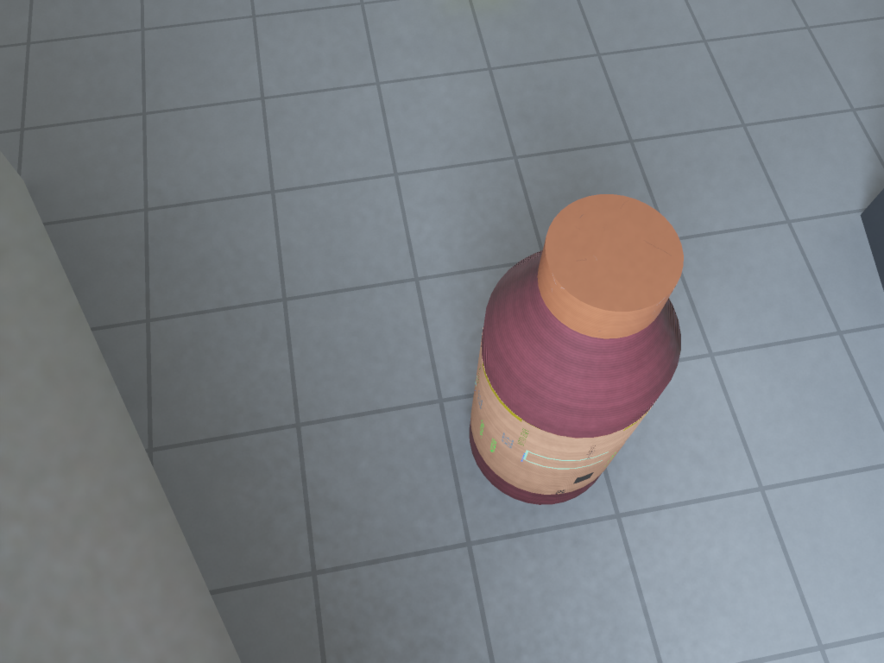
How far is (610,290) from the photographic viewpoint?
16.0 cm

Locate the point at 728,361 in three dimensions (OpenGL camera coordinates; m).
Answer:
(0.110, -0.011, -0.291)

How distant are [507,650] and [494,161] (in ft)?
0.65

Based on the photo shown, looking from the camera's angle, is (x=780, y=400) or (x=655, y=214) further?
(x=780, y=400)

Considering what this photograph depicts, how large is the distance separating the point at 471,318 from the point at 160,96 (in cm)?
18.0

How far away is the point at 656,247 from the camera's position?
165 mm

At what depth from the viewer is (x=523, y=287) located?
18.5cm

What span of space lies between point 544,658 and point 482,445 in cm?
7.1

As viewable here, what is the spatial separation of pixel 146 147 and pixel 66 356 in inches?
5.44

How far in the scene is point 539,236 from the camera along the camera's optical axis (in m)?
0.32

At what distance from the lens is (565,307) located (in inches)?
6.50

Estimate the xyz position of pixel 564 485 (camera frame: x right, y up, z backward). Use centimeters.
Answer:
(3.9, -4.9, -24.2)

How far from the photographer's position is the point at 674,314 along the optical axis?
0.20m

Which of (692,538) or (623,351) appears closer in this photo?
(623,351)

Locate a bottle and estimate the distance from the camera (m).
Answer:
(576, 349), 0.175 m

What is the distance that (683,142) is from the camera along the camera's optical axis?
1.108 ft

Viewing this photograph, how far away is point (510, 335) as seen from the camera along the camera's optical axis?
187 mm

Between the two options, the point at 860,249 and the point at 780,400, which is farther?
the point at 860,249
